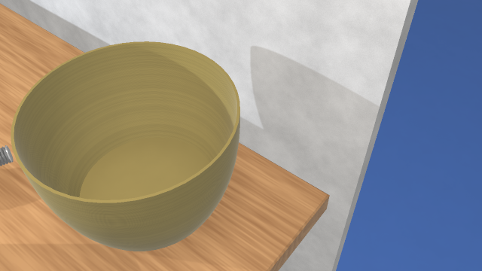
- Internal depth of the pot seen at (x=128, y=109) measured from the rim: 4.6 inches
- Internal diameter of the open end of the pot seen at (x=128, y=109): 7.5 inches
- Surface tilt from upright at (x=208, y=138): 20°
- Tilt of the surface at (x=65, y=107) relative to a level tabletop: 84°
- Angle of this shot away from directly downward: 42°
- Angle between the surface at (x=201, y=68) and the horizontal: 88°
